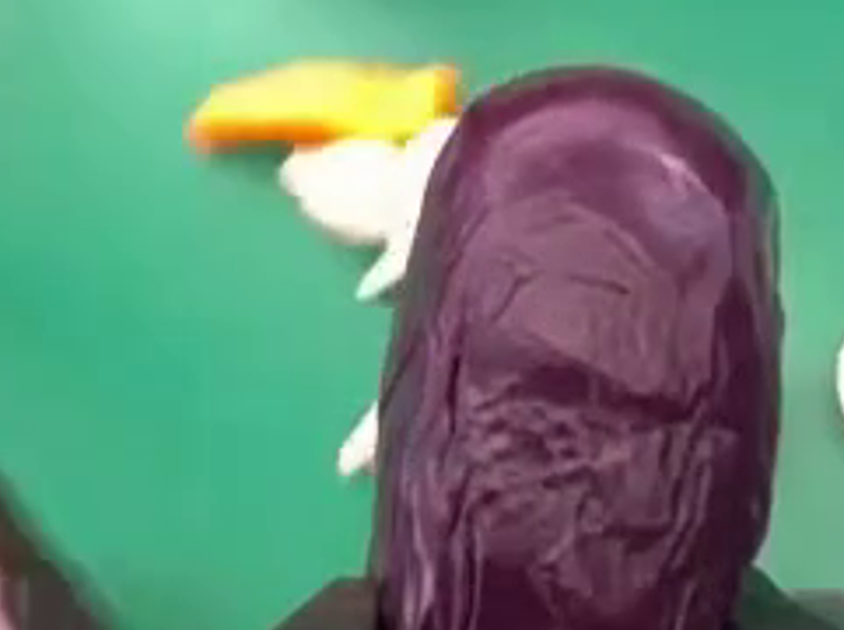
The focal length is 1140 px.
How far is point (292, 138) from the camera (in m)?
0.464
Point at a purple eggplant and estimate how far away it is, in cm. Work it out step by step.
Position in the image: (565, 435)
Edge pixels: (376, 560), (740, 575)
Size in the image = √((740 − 376)² + (575 − 560)²) = 364 px
Real size ≈ 3.0 cm
Depth = focal length × real size ÷ size in the image = 1140 × 3.0 ÷ 364 = 9.4 cm
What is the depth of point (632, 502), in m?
0.090
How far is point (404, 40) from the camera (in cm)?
47.6
